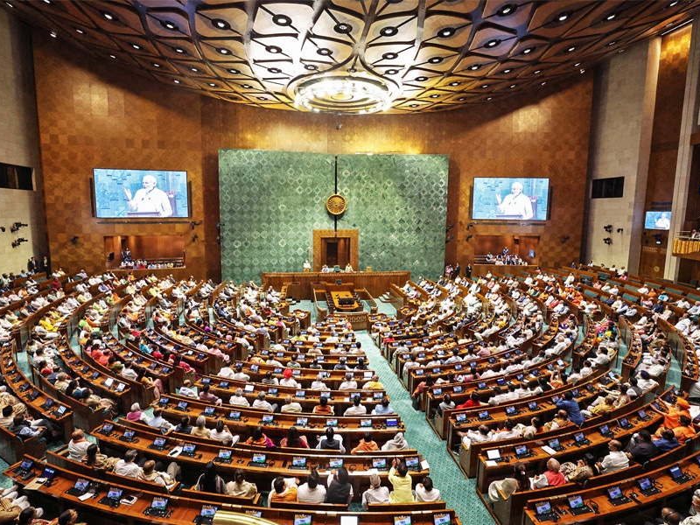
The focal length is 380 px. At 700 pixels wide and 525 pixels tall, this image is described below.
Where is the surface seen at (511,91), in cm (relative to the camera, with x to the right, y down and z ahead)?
(940, -997, 2225)

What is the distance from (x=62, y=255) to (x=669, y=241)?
30.8 meters

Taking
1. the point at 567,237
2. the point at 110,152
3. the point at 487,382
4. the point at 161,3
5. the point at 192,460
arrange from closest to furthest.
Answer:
the point at 192,460, the point at 487,382, the point at 161,3, the point at 110,152, the point at 567,237

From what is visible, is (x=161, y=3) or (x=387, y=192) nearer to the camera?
(x=161, y=3)

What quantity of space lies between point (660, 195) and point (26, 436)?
26.2 meters

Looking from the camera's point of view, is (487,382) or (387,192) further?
(387,192)

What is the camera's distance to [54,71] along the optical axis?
18567 mm

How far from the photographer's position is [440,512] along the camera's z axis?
462cm

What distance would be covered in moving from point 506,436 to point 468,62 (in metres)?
15.9

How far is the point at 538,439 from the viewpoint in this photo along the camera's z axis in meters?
6.16

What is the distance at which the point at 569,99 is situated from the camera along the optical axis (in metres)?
23.4

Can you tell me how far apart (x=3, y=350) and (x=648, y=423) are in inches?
543

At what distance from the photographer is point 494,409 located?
7.44 m

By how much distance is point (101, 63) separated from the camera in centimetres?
1972

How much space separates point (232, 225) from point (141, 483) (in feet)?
63.7

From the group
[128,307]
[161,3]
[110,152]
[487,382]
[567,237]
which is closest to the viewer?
[487,382]

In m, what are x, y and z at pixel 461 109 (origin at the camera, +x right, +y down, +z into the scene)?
(7.30, -10.01, 24.96)

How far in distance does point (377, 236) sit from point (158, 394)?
18.1 metres

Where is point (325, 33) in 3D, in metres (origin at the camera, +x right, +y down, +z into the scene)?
(-0.88, -8.25, 13.63)

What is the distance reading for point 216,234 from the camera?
2406cm

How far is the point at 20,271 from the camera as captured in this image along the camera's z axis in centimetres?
1795

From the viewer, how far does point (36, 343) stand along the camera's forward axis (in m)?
9.77

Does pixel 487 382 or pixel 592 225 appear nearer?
pixel 487 382
